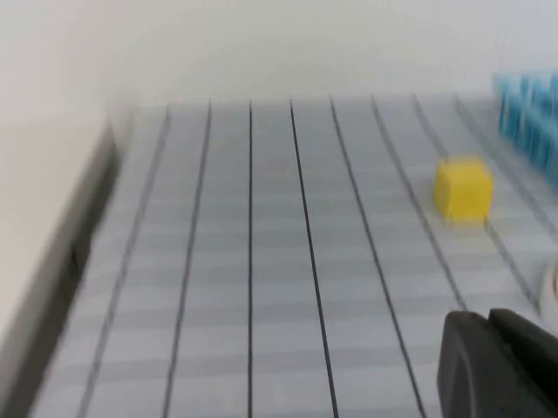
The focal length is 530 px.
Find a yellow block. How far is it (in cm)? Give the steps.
Pixel: (462, 185)
Opposite edges: (463, 158), (463, 225)
Apparent size = 225 − 158 = 67 px
True size ≈ 6.1 cm
Distance from the camera = focal length × true size / apparent size = 530 × 6.1 / 67 = 48.3 cm
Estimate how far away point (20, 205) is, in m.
0.541
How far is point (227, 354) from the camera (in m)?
0.361
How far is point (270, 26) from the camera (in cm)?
65.9
